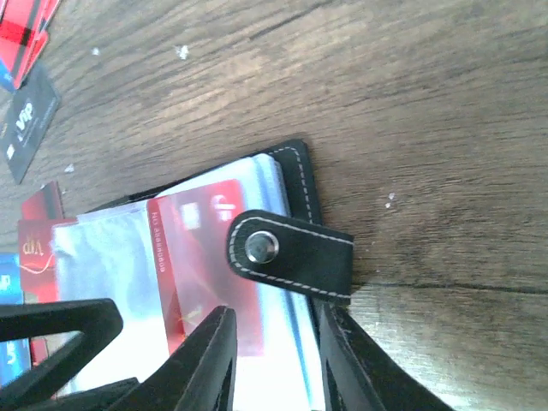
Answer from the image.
Q: Suppose a straight sweep across the picture passes the red credit card at (x=191, y=220) and then the dark grey card at (x=35, y=103). Does it end on the right or left side?
A: left
Q: Are both of these false from the camera's view: 'the dark grey card at (x=35, y=103) is left of the gripper' and 'the gripper is right of the dark grey card at (x=35, y=103)'?
A: no
